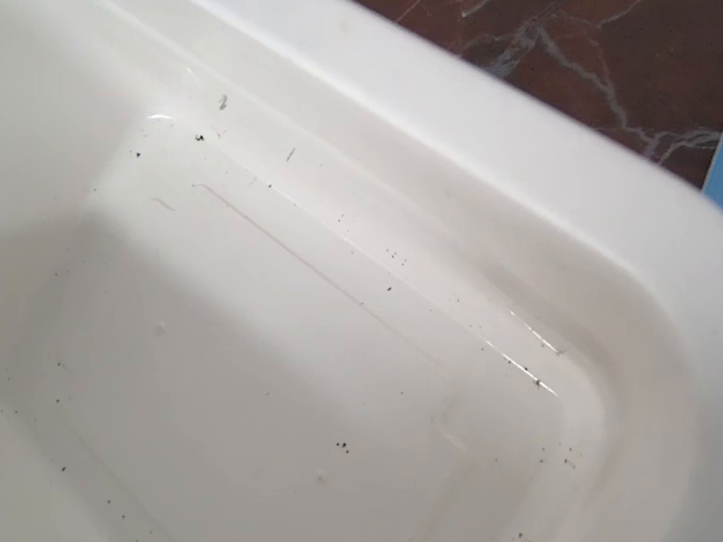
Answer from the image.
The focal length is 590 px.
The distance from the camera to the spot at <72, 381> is 12 inches.
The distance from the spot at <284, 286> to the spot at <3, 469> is 6 inches.
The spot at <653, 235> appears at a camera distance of 3 inches.
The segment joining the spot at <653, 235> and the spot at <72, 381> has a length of 12 inches.
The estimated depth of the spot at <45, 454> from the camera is 12 inches.
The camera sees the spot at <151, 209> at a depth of 13 inches.
